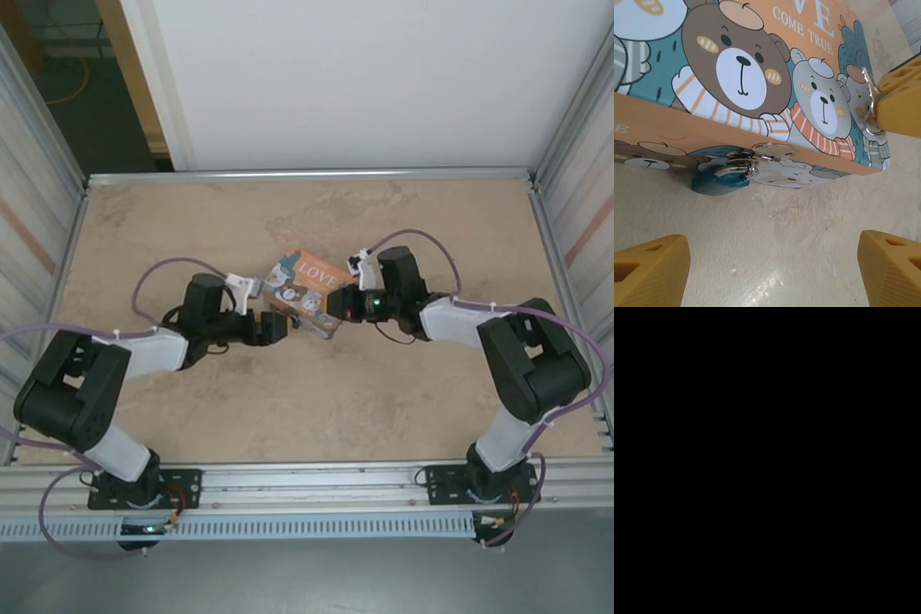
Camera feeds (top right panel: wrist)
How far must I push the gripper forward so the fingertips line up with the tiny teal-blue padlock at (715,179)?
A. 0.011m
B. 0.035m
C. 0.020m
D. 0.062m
B
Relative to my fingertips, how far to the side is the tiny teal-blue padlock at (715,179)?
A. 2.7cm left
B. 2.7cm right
A
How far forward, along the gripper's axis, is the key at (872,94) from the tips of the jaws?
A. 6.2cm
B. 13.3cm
A
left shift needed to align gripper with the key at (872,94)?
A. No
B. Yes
A
